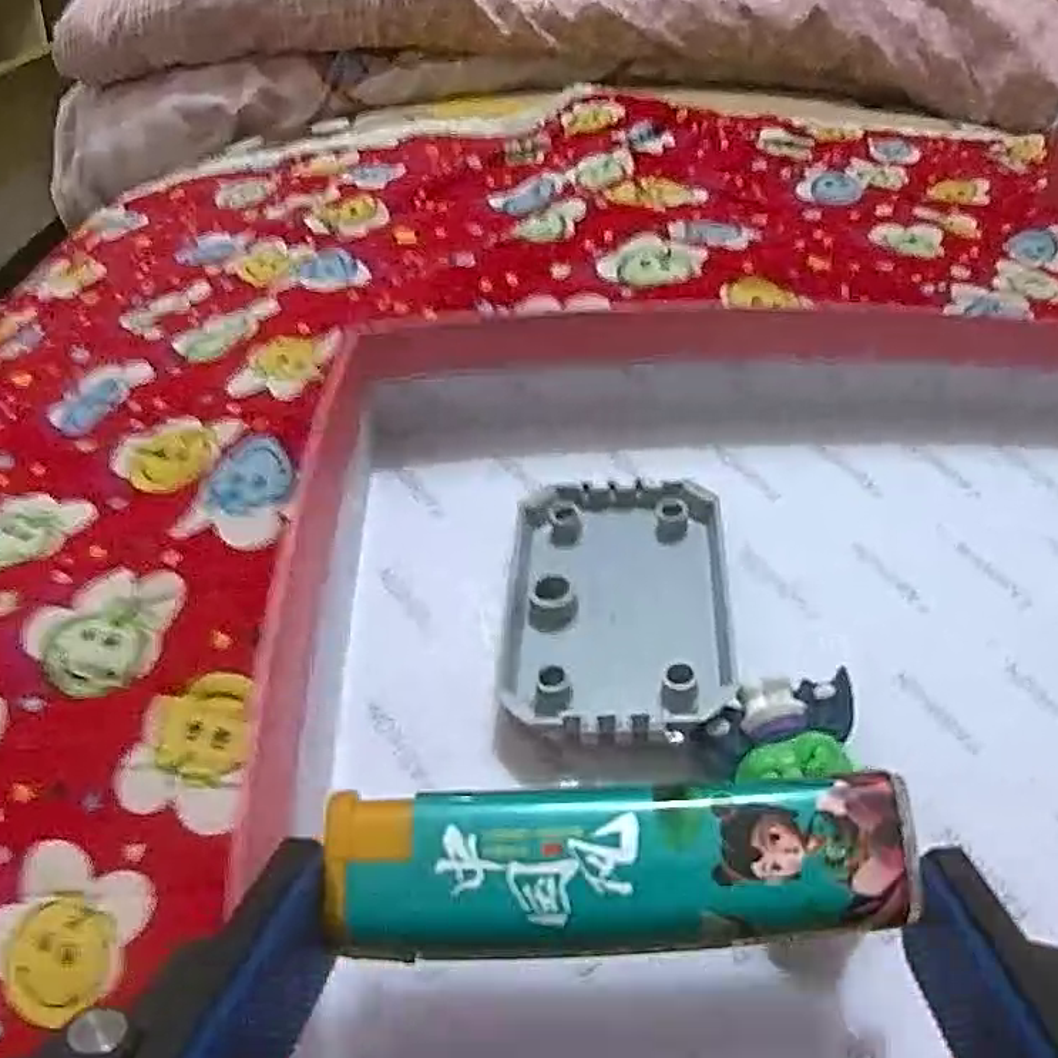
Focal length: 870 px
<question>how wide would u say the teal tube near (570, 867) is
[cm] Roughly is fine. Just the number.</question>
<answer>2</answer>
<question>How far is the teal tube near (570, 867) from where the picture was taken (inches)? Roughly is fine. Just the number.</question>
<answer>4</answer>
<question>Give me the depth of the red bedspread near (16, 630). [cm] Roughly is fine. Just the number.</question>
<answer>18</answer>
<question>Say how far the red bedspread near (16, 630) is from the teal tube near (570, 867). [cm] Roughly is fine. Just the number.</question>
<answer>16</answer>
